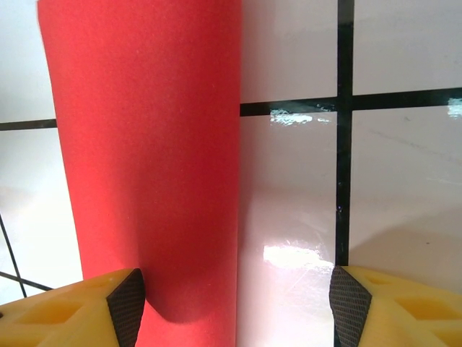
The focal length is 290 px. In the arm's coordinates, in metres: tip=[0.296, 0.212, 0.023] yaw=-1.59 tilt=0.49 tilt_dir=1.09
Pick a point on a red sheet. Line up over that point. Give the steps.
Red sheet: at (145, 70)
Spot straight below the gripper: (252, 262)
Error right in the image ~ -0.026 m
Error up in the image ~ 0.068 m
Image right, in the arm's axes = (cos(yaw), sin(yaw)) = (cos(-1.59), sin(-1.59)) = (-0.019, -1.000)
Image up, in the arm's axes = (-sin(yaw), cos(yaw)) = (1.000, -0.019)
Move = error right * image right + error up * image up = -0.026 * (-0.019, -1.000) + 0.068 * (1.000, -0.019) = (0.068, 0.025) m
New position = tip + move = (0.296, 0.212) + (0.068, 0.025) = (0.364, 0.237) m
Length of the move = sqrt(0.068**2 + 0.025**2) = 0.072 m
Already lined up (within 0.02 m)? 0.072 >= 0.02, so no
